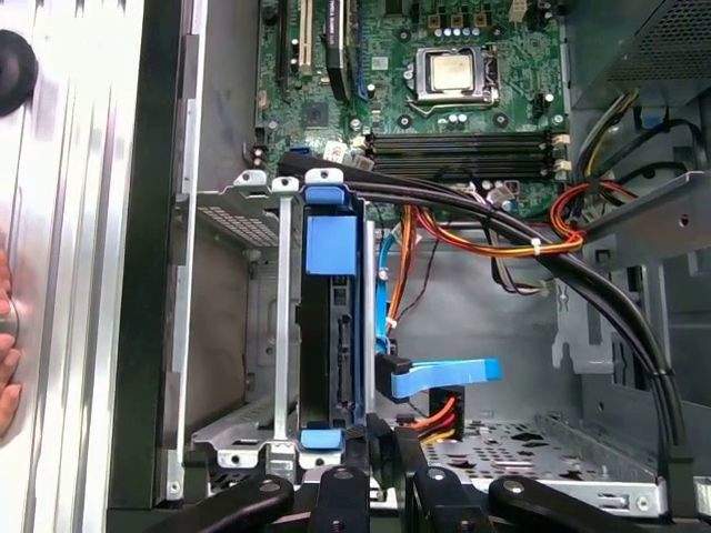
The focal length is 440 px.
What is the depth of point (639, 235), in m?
0.246
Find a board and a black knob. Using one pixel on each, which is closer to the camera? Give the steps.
Board: pixel (302, 117), depth ≈ 35.5 cm
Black knob: pixel (18, 61), depth ≈ 39.5 cm
Comparison: 35.5 < 39.5
Answer: board
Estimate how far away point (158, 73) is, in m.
0.195
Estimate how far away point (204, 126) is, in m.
0.270
